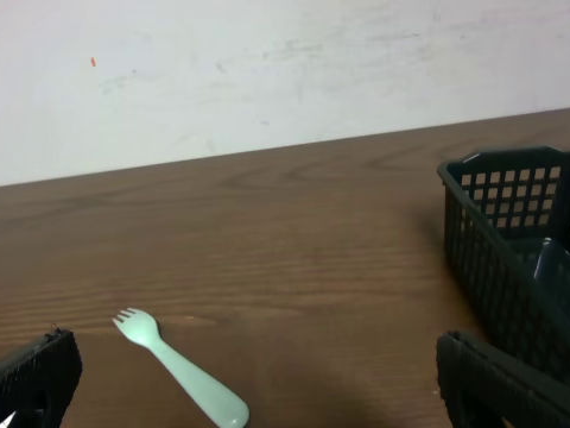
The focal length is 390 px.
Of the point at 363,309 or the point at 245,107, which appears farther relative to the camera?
the point at 245,107

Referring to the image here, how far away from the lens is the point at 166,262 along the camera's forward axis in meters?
0.396

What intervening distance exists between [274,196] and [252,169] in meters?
0.089

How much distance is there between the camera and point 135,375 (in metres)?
0.283

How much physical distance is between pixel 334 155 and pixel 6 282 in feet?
1.467

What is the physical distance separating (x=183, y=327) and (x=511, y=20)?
0.588m

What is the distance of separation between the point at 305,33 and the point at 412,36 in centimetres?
15.0

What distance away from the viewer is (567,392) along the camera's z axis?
0.065 metres

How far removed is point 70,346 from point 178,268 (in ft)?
0.989

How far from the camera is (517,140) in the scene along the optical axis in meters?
0.567

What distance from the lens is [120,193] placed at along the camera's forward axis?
1.767 ft

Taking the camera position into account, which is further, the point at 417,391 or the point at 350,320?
the point at 350,320

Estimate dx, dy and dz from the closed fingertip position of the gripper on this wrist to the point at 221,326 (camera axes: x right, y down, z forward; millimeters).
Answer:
(-45, 60, 224)

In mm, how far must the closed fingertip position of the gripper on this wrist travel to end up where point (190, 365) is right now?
214

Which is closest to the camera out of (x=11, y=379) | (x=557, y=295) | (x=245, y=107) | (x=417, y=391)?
(x=11, y=379)

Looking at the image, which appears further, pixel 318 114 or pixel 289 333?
pixel 318 114

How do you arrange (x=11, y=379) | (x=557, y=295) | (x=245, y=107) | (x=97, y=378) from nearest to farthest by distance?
1. (x=11, y=379)
2. (x=97, y=378)
3. (x=557, y=295)
4. (x=245, y=107)

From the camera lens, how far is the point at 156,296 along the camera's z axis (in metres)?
0.353

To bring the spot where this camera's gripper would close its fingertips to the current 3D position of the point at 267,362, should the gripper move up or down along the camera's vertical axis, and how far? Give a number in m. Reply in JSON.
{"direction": "down", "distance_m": 0.076}

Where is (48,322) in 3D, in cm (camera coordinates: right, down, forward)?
(-21.7, 10.0, 33.5)

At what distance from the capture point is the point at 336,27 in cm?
53.0

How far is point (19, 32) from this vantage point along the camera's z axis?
491mm

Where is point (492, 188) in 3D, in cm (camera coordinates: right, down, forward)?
(18.3, -2.3, 35.7)

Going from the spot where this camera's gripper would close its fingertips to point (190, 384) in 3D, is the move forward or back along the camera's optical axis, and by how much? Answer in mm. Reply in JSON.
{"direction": "forward", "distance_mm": 176}

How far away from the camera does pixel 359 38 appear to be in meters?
0.542

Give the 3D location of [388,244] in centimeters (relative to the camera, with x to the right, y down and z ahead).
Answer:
(10.2, 3.0, 39.3)

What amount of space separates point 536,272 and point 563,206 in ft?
0.214
